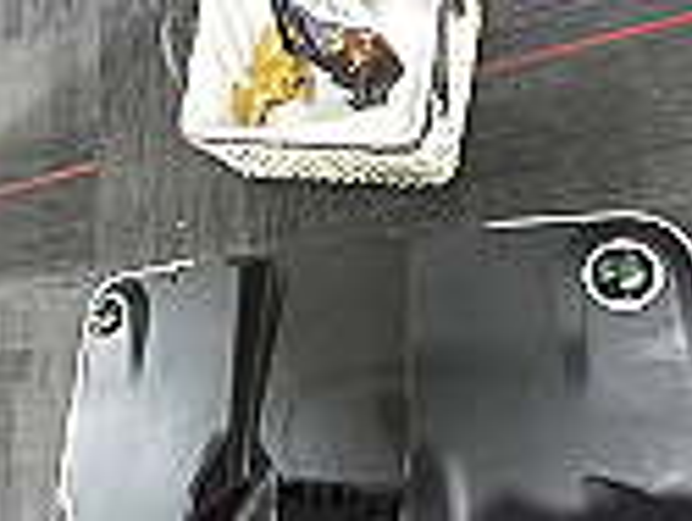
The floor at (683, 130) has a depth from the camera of 23.9 in.
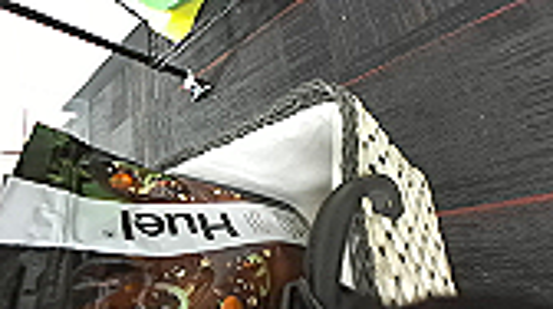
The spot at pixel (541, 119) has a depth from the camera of 11.3 in.
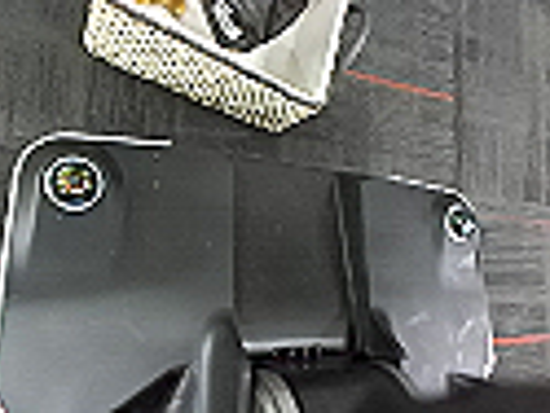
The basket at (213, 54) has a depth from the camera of 23.1 in.
